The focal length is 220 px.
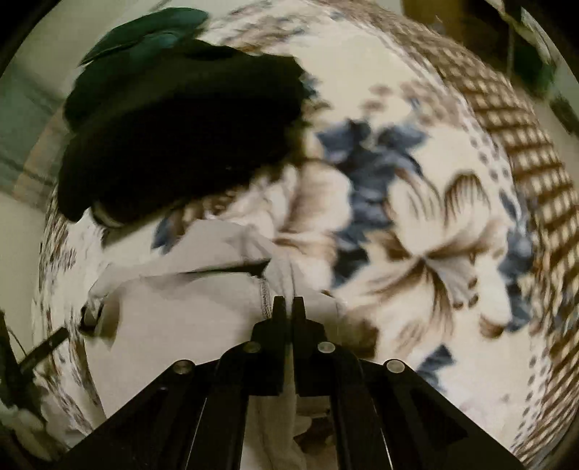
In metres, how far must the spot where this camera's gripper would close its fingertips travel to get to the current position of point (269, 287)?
0.039

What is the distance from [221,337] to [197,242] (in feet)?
0.329

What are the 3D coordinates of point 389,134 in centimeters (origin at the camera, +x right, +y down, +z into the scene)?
(10.0, -10.8, 18.3)

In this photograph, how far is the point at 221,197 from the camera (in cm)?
22.9

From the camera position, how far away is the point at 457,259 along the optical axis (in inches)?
5.53

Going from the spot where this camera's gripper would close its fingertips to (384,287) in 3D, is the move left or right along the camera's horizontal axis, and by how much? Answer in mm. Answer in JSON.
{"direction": "right", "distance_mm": 74}

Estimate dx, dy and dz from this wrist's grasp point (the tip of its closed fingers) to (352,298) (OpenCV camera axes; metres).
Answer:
(0.049, 0.005, 0.035)

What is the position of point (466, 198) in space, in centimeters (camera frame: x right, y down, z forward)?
(15.7, -4.1, 14.5)

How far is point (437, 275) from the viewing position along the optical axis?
145 millimetres

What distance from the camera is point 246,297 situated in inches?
6.73

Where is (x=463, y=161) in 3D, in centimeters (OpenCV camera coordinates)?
(16.6, -7.9, 15.1)

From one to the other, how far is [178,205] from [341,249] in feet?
0.667

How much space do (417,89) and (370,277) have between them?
0.755 feet

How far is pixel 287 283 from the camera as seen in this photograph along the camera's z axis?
16.0 centimetres

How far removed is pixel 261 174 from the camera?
219 millimetres

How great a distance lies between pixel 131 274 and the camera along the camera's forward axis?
25.1cm

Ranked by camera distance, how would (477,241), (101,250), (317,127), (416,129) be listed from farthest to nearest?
(101,250)
(317,127)
(416,129)
(477,241)

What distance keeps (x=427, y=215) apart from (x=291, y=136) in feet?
0.519

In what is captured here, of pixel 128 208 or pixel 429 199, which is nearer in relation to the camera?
pixel 429 199

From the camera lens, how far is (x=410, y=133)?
17.5 centimetres

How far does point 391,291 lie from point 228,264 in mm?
137

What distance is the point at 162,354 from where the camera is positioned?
179mm

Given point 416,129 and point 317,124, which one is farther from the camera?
point 317,124

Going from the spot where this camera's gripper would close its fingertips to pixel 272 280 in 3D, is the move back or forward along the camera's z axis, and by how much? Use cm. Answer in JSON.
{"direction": "forward", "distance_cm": 3.8}

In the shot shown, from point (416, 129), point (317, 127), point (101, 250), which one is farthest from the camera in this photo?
point (101, 250)

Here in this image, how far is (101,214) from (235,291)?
10.42 inches

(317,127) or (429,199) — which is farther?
(317,127)
